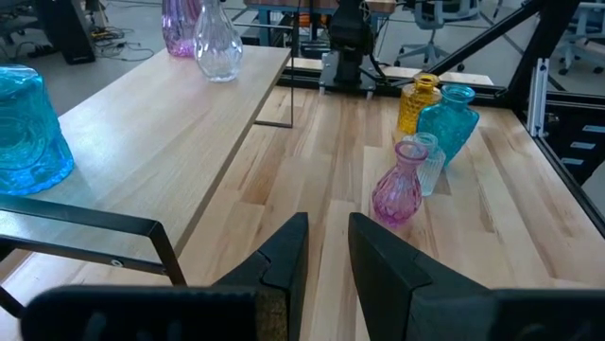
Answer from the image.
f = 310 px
so is the teal vase at pixel 448,119 left of the tool tip or what
Yes or no? -> No.
How much reach is still needed along the approach axis to get level with the teal vase at pixel 448,119 (millimeters)? Roughly is fine. Leave out the unit. -> 350
how much do we shift the wrist sideways to center the fingers on the tall pink vase at pixel 183,27
Report lengths in millimeters. Roughly is fine. Leave out the unit. Count right as positive. -> -184
